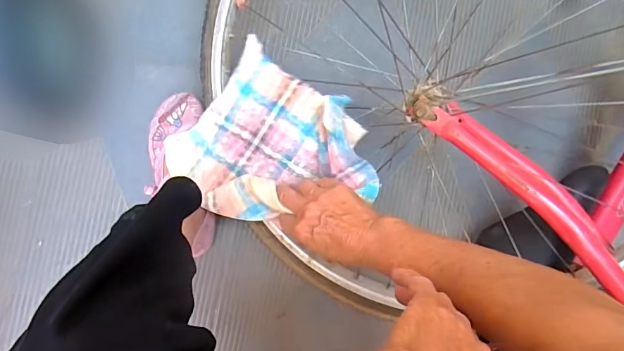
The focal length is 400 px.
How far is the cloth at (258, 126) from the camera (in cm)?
50.1
